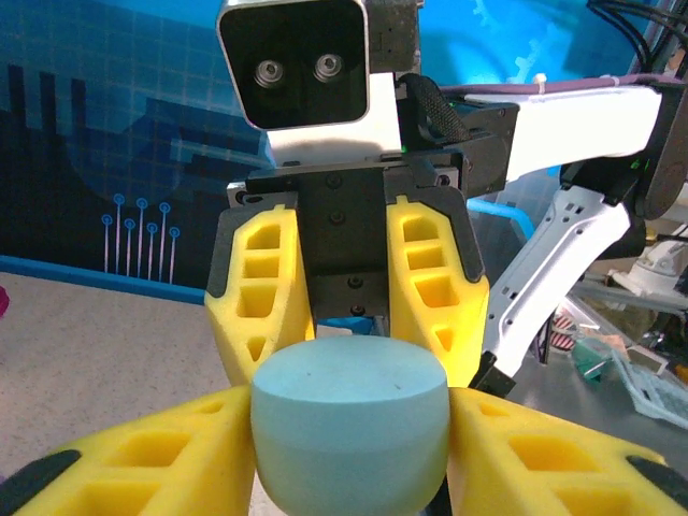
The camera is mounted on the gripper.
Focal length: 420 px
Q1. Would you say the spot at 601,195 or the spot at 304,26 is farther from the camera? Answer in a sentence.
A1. It's the spot at 601,195.

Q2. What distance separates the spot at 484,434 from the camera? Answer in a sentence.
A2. The camera is 0.068 meters from the spot at 484,434.

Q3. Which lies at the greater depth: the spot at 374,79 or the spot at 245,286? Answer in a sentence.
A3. I think the spot at 374,79.

